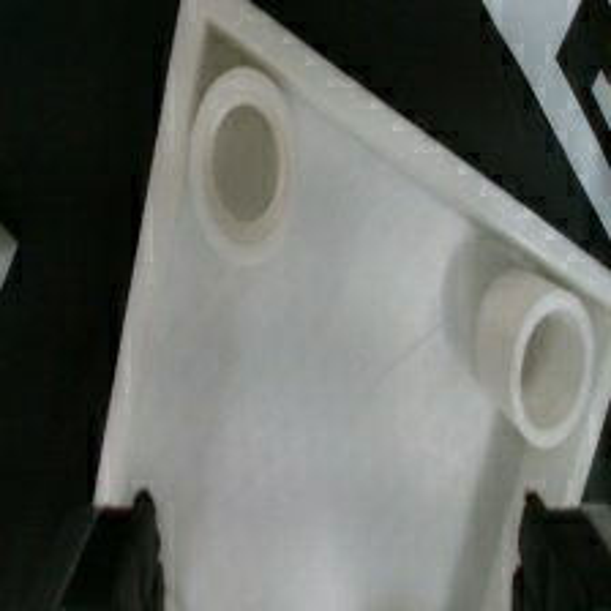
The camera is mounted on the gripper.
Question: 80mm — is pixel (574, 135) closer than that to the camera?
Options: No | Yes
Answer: No

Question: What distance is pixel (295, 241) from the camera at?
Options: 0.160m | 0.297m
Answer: 0.160m

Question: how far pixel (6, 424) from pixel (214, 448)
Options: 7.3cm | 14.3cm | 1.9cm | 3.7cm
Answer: 7.3cm

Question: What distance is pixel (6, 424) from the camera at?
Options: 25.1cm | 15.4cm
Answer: 15.4cm

